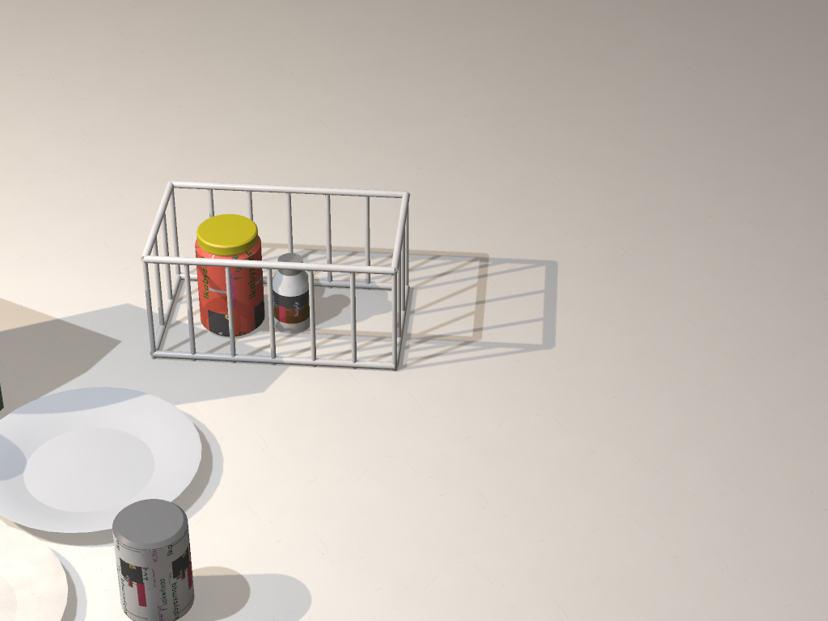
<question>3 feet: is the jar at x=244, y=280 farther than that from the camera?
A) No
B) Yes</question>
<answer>B</answer>
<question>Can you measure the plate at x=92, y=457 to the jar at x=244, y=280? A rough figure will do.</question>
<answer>1 foot</answer>
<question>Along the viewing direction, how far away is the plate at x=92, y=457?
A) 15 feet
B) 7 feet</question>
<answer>B</answer>
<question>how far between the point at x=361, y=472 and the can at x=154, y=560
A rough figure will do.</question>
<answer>1 foot</answer>
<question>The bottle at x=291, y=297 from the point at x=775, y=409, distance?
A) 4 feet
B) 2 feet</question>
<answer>B</answer>
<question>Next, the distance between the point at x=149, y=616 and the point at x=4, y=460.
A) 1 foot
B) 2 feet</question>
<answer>A</answer>
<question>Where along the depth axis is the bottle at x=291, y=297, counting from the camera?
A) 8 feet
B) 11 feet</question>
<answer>A</answer>
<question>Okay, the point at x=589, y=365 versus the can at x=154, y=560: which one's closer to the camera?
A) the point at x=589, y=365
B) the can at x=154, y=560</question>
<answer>B</answer>
